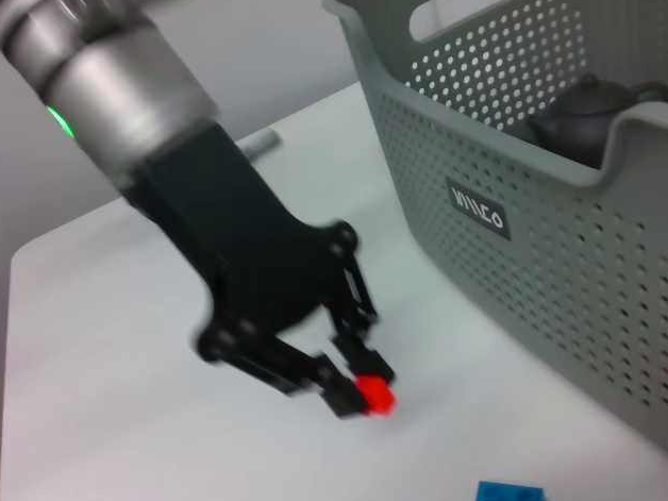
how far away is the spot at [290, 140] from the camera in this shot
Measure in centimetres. approximately 72.8 cm
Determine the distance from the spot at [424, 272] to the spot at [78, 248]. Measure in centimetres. approximately 40.5 cm
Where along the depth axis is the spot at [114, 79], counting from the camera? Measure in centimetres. approximately 27.2 cm
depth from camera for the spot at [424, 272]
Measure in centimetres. approximately 47.2 cm
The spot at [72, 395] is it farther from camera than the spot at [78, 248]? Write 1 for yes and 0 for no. 0
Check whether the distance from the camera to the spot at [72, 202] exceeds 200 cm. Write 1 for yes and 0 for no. 0
